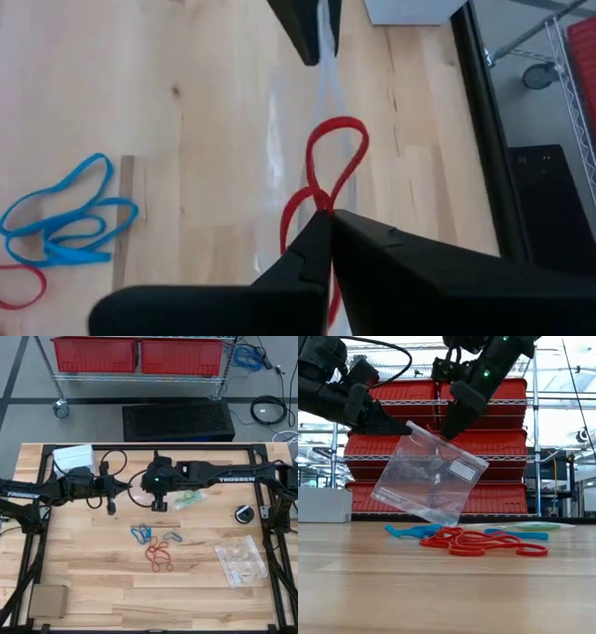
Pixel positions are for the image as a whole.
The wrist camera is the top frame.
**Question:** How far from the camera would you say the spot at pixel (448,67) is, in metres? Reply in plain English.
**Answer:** Measured from the camera, the spot at pixel (448,67) is 0.358 metres away.

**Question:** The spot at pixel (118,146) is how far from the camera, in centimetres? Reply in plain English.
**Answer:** The distance from the camera to the spot at pixel (118,146) is 23.5 centimetres.

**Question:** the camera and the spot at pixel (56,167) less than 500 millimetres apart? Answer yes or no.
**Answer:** yes

